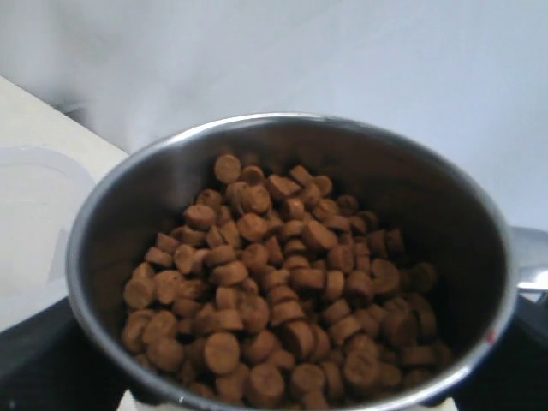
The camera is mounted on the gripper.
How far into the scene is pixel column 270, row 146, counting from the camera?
11.7 centimetres
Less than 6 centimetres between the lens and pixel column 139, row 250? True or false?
false
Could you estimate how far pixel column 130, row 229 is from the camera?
10.0 centimetres
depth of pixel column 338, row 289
9.1 centimetres
